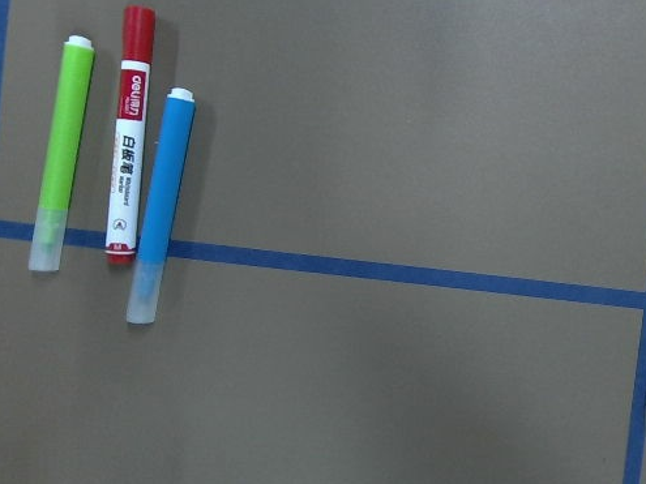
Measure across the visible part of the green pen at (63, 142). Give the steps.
Real size ≈ 13.5 cm
Edge pixels: (43, 271), (81, 36)
Size in the image = √((81 − 43)² + (271 − 36)²) = 238 px
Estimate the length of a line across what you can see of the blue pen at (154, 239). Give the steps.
Real size ≈ 13.3 cm
Edge pixels: (138, 323), (183, 89)
Size in the image = √((183 − 138)² + (323 − 89)²) = 238 px
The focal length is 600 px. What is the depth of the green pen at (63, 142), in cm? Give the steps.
Distance = focal length × real size ÷ size in the image = 600 × 13.5 ÷ 238 = 34.0 cm
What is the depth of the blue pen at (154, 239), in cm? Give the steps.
Distance = focal length × real size ÷ size in the image = 600 × 13.3 ÷ 238 = 33.5 cm
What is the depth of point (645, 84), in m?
0.353
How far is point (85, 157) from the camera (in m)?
0.348
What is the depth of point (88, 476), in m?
0.347
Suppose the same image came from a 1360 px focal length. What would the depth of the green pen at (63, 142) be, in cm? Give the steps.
Distance = focal length × real size ÷ size in the image = 1360 × 13.5 ÷ 238 = 77.1 cm
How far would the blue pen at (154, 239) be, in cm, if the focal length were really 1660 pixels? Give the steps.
Distance = focal length × real size ÷ size in the image = 1660 × 13.3 ÷ 238 = 92.8 cm
